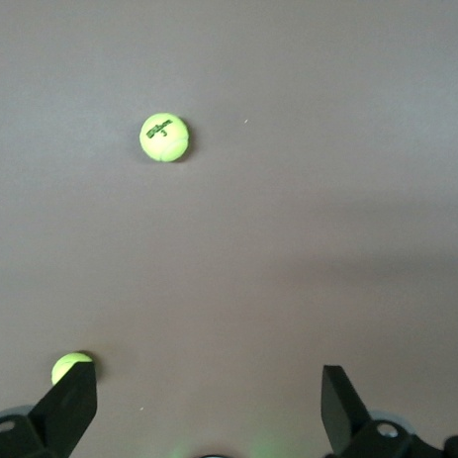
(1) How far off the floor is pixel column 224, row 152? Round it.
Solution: It's 0.00 m up.
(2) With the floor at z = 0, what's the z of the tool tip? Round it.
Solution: The drop is 0.46 m.
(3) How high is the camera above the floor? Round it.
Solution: It's 0.61 m up.
